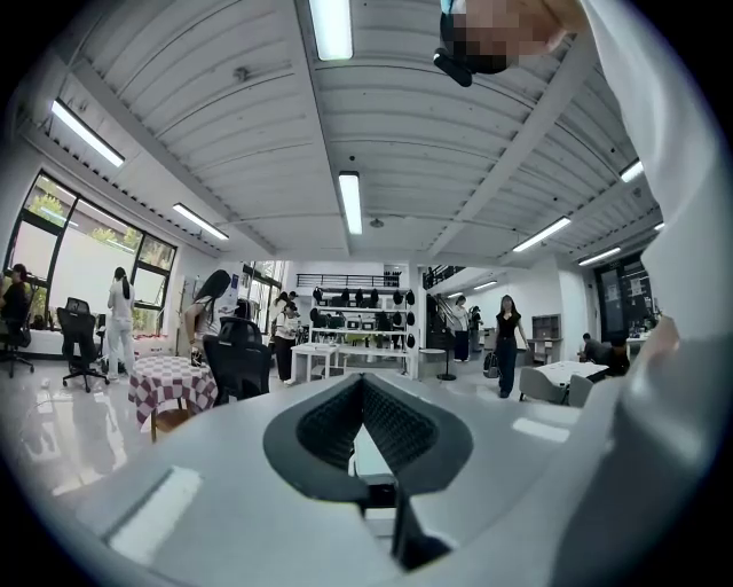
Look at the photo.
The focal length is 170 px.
At what distance from the camera does the point at (x=462, y=162) appear? No need to be exact.

1.5 m

quick q: the point at (x=433, y=358) under 2 m from the cam? Return a boolean.

false

How far would I have to move to get from the point at (x=462, y=162) to the point at (x=253, y=310) in a straight line? No need to be exact.

6.6 m

depth of the point at (x=306, y=236)
No need to be exact.

3.3 m

Which object has the greater depth, the point at (x=253, y=310) or the point at (x=335, y=362)?

the point at (x=253, y=310)

How far is the point at (x=349, y=300) from where the picture was taken? No need to be exact.

3.3 m

What distance is the point at (x=393, y=329) from the camera at? No need to be exact.

3.3 m

Next, the distance between the point at (x=335, y=362) and the point at (x=433, y=358). No need to be exact.

2.4 m

